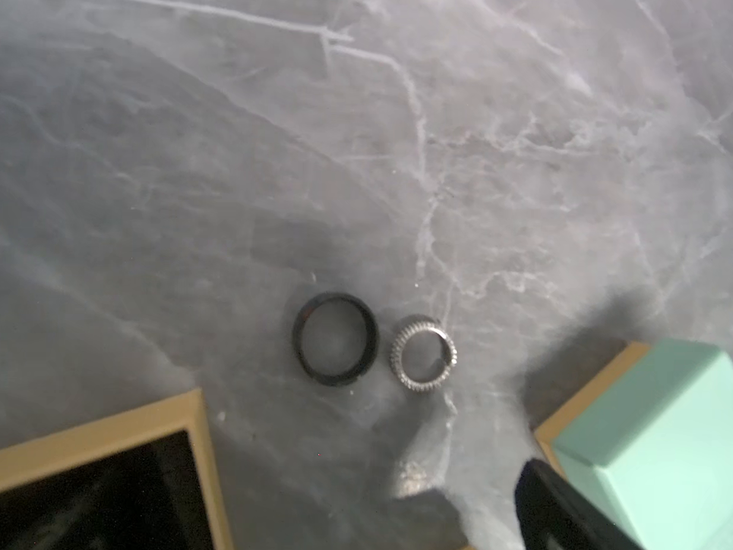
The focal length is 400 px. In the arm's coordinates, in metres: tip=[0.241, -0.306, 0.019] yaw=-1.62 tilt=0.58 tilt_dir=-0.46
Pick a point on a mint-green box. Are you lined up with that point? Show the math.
Mint-green box: at (669, 456)
Where the gripper would land: (324, 464)
Offset right in the image: about 0.081 m
Offset up in the image: about 0.003 m
Image right, in the arm's axes = (cos(yaw), sin(yaw)) = (cos(-1.62), sin(-1.62)) = (-0.049, -0.999)
Image up, in the arm's axes = (-sin(yaw), cos(yaw)) = (0.999, -0.049)
Move = offset right * image right + offset up * image up = 0.081 * (-0.049, -0.999) + 0.003 * (0.999, -0.049) = (-0.001, -0.081) m
Target = tip + move = (0.241, -0.306) + (-0.001, -0.081) = (0.240, -0.387) m
Length of the move = sqrt((-0.001)^2 + (-0.081)^2) = 0.081 m
Lined up (within 0.02 m)? 0.081 >= 0.02, so no
